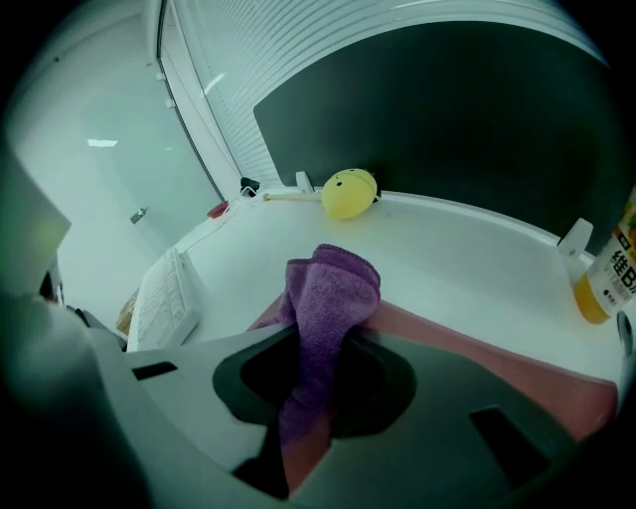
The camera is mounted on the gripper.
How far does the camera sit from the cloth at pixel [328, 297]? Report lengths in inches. Approx. 3.6 inches.
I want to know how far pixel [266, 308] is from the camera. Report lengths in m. Approx. 0.156 meters.
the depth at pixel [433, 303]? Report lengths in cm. Approx. 10.8 centimeters.
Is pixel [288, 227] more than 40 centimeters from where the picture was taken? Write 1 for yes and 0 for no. 0
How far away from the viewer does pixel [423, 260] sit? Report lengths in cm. Approx. 14.2 centimeters.
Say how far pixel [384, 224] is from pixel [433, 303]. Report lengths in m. Approx. 0.127 meters.
